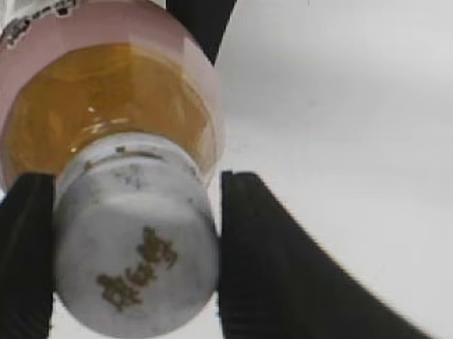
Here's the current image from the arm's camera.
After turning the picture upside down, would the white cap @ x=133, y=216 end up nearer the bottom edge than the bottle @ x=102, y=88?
no
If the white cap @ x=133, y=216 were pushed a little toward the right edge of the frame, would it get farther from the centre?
no
